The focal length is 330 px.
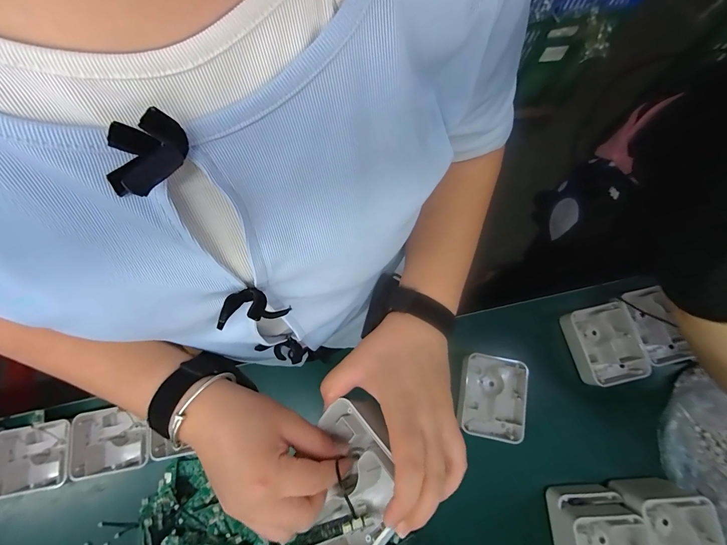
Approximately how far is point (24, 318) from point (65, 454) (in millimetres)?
506

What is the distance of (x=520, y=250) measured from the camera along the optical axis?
0.769m

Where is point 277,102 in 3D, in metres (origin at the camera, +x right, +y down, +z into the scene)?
(-0.041, -0.081, 0.156)

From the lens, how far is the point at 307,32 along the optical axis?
0.145m

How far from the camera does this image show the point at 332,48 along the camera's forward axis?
15.0 cm

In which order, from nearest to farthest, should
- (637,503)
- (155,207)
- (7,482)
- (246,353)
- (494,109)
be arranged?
1. (155,207)
2. (494,109)
3. (246,353)
4. (637,503)
5. (7,482)

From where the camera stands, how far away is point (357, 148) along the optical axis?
7.19 inches

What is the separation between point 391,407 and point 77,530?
0.630m

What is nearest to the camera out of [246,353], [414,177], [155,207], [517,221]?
[155,207]

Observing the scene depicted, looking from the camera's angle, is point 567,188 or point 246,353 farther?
point 567,188

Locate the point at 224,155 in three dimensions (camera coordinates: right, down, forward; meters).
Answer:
(-0.070, -0.059, 0.165)

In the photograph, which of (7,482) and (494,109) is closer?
(494,109)

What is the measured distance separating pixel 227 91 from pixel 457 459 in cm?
28.6

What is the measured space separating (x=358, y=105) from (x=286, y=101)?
37 mm

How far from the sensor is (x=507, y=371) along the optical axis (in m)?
0.552

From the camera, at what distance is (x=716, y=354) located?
377mm

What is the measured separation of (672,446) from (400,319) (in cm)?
54.6

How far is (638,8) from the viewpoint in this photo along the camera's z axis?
1076 millimetres

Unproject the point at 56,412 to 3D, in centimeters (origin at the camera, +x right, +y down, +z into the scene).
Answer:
(-50.6, 23.2, 54.3)

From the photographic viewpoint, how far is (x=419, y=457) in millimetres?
226

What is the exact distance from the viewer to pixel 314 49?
149mm

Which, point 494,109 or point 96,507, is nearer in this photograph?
point 494,109

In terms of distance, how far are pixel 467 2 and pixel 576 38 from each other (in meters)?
1.312
